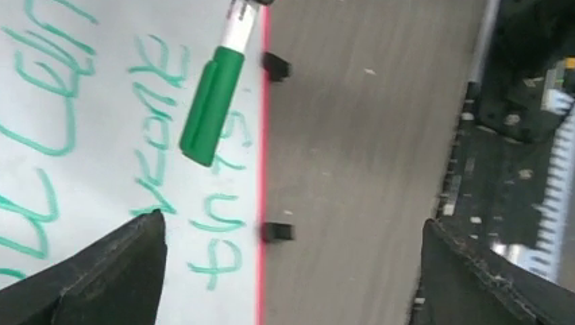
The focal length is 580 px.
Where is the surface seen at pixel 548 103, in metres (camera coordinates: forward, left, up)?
(0.586, -0.266, 0.060)

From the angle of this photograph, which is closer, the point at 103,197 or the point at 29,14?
the point at 29,14

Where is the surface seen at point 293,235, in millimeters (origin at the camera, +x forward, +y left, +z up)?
(468, -5, -58)

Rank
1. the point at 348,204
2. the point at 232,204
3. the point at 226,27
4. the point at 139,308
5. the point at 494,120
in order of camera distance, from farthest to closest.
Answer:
the point at 494,120 > the point at 348,204 > the point at 232,204 > the point at 226,27 > the point at 139,308

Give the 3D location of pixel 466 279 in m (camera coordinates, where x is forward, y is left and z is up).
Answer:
(0.106, -0.033, -0.022)

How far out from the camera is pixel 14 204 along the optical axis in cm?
27.3

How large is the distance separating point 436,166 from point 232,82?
1.232ft

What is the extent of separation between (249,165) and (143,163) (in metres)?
0.117

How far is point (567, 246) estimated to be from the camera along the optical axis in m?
0.556

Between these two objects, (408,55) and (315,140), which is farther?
(408,55)

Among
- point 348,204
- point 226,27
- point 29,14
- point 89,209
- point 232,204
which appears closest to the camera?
point 226,27

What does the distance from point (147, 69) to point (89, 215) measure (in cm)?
10.2

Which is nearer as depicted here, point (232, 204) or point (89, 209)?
point (89, 209)

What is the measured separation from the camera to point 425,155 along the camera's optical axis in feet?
1.787

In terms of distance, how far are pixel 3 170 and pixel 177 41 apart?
158 millimetres

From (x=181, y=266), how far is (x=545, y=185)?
1.237ft

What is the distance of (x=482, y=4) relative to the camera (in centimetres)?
60.6

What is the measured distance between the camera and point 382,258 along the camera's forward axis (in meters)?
0.509

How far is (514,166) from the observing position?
562 mm

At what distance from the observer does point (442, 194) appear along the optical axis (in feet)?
1.772

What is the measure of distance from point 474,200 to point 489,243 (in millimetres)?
42

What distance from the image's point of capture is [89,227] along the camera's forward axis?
0.311 m

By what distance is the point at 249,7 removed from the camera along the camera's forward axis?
0.668 feet
